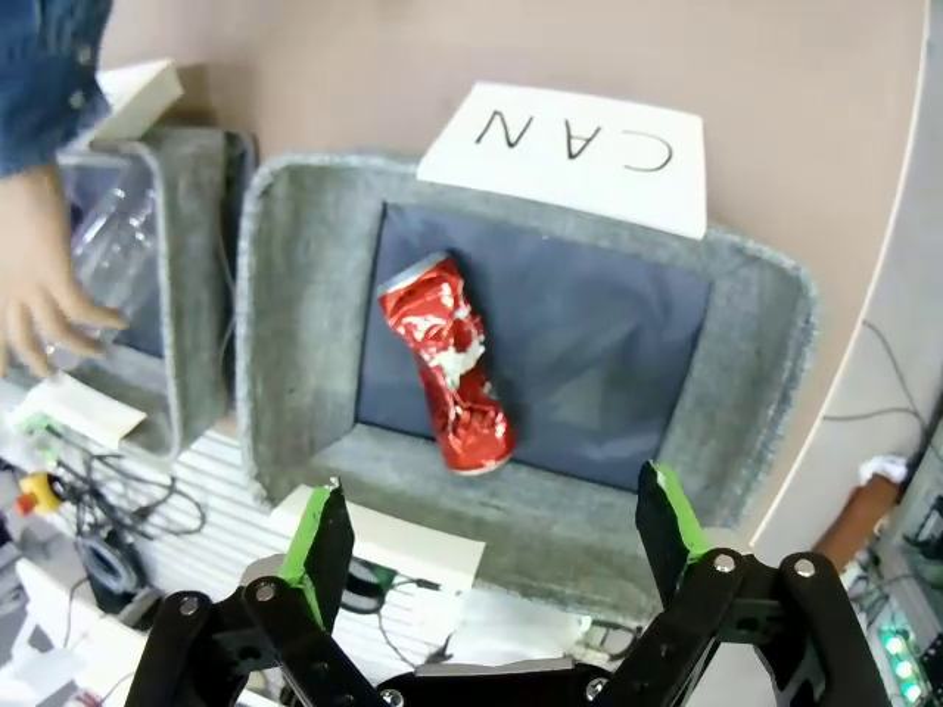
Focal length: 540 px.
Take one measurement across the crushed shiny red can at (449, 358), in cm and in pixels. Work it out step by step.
Actual span ≈ 13.2 cm
Endpoints: (412, 267), (495, 467)
Span in pixels = √((495 - 412)² + (467 - 267)²) = 217 px
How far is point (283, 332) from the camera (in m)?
0.32
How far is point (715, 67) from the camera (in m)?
0.26
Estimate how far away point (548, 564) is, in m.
0.32
